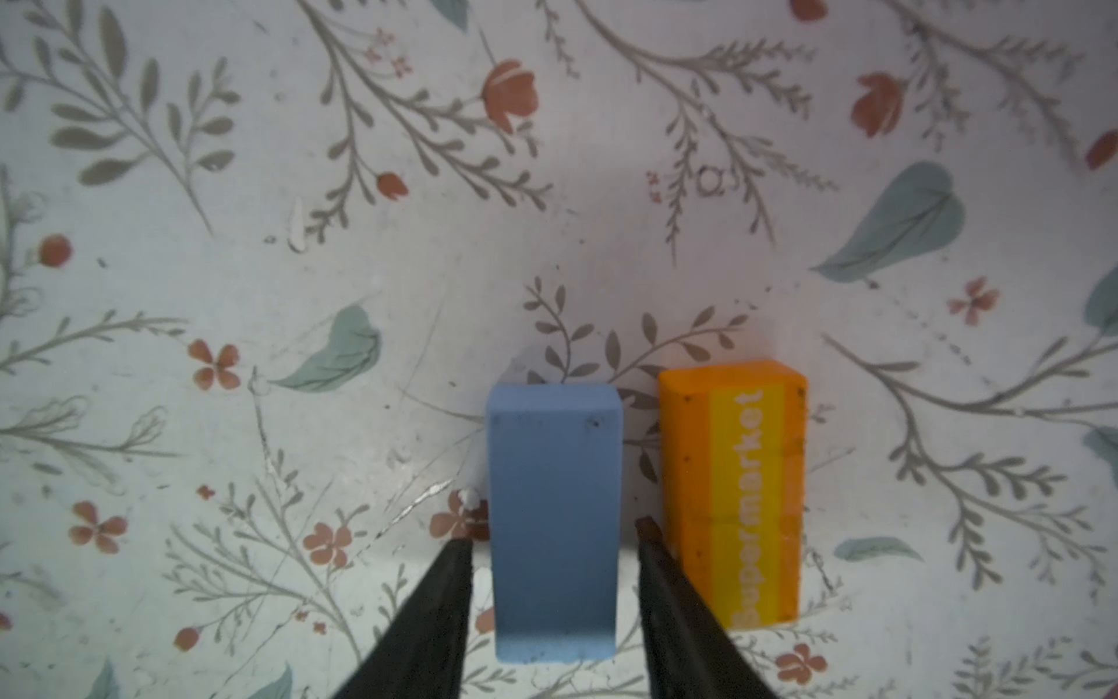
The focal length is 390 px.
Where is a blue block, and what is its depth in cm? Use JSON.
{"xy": [553, 428], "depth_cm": 8.0}
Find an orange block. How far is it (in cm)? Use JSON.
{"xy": [735, 409], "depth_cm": 8.0}
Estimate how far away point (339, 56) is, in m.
0.079
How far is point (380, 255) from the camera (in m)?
0.087
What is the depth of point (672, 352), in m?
0.093
